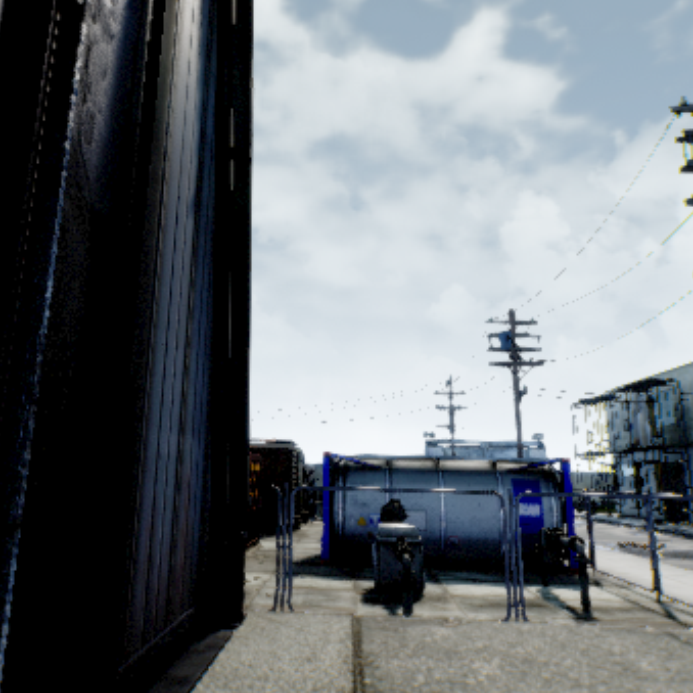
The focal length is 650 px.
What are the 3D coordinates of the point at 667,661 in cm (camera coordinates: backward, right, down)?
(-766, 344, 338)

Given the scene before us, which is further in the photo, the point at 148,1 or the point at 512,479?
the point at 512,479

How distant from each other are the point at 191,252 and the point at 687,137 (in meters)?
10.4

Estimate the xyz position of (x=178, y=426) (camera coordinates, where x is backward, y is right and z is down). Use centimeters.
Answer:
(-668, -174, 80)

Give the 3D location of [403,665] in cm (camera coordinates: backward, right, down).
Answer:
(-701, 55, 323)

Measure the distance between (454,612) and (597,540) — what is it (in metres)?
21.9

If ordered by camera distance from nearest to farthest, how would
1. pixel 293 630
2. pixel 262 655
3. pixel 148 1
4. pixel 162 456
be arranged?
1. pixel 148 1
2. pixel 162 456
3. pixel 262 655
4. pixel 293 630

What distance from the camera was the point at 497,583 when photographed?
16263mm

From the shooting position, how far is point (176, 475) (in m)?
6.64

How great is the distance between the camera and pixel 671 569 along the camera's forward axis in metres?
20.3

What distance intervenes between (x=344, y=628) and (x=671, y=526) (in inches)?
1522

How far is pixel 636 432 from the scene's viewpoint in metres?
46.3

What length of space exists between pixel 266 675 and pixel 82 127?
5217 mm

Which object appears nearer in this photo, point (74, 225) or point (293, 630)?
point (74, 225)

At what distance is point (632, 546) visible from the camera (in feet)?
94.4

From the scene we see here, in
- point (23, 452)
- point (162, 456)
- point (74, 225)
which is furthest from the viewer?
point (162, 456)

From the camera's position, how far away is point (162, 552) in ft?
20.3

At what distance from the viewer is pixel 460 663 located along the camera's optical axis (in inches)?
283

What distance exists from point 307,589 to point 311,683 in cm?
840

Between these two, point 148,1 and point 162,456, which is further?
point 162,456

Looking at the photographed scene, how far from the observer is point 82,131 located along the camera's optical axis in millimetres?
3998

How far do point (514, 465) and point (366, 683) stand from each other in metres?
14.1

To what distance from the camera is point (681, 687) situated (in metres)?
6.69
